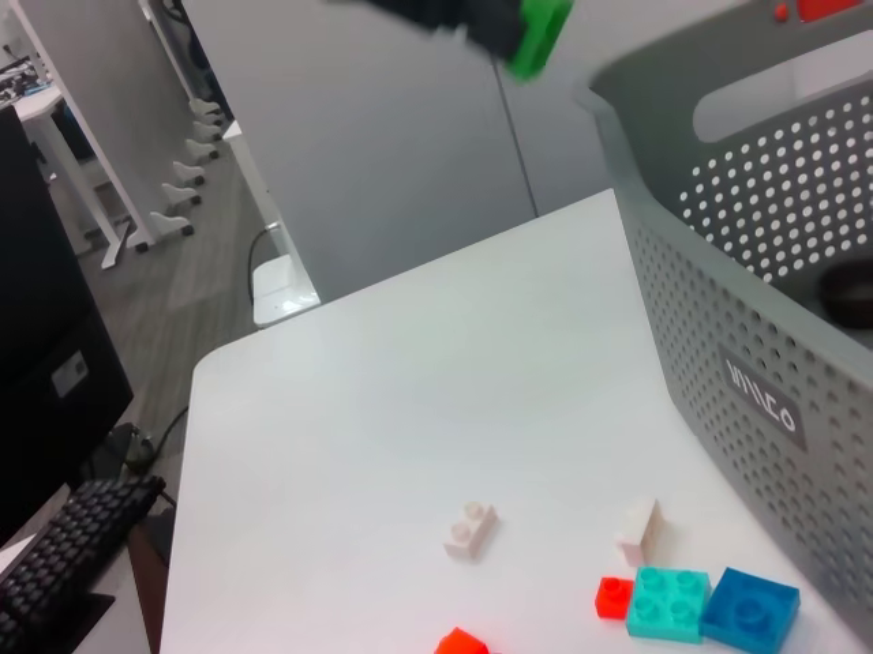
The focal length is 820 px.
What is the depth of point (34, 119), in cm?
304.1
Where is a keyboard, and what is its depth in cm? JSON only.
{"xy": [59, 566], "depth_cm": 83.1}
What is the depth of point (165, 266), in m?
3.07
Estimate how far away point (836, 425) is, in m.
0.26
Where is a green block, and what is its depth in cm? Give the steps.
Location: (669, 600)
Endpoints: (631, 600), (703, 608)
Apparent size = sqrt((703 - 631)^2 + (608 - 600)^2) = 72 px
True size ≈ 2.9 cm
Depth = focal length * true size / apparent size = 820 * 2.9 / 72 = 33.0 cm
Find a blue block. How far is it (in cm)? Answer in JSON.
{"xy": [750, 612], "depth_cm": 33.6}
